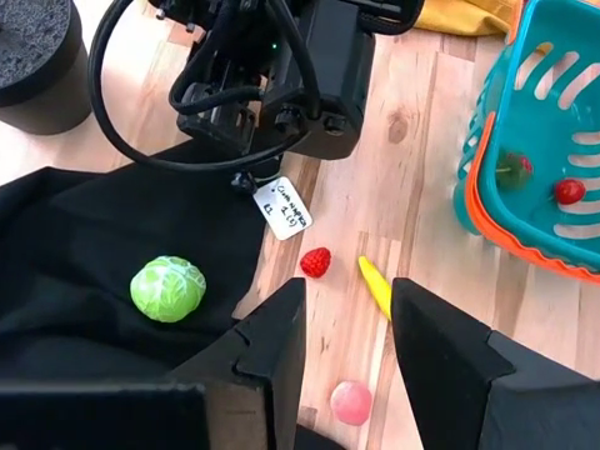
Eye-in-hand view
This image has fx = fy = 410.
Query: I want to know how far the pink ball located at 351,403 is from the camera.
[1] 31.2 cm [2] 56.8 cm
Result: [1]
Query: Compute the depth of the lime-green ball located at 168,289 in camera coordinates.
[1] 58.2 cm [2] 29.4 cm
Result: [2]
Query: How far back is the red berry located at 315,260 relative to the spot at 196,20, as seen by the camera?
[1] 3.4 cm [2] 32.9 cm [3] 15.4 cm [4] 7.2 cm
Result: [4]
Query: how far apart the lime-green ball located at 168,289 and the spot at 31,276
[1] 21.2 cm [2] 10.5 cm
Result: [2]
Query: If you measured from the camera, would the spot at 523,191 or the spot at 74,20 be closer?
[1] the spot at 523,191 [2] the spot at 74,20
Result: [2]
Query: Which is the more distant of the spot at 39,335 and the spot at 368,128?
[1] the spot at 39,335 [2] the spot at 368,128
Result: [2]
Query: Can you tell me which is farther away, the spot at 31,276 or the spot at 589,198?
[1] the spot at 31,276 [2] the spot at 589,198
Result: [2]
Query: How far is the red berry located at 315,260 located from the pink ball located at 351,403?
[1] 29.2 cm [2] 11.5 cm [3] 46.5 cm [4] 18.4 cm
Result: [2]
